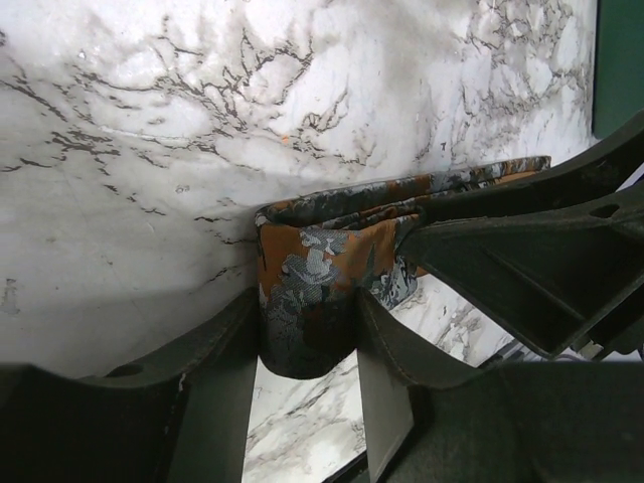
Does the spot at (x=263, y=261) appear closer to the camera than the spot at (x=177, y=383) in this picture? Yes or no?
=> No.
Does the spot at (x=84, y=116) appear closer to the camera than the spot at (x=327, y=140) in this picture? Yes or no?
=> Yes.
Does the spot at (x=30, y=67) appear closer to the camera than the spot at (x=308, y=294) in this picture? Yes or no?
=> Yes.
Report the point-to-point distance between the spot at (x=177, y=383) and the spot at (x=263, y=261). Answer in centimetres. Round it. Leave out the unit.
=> 6
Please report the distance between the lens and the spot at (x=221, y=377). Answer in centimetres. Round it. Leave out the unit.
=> 9
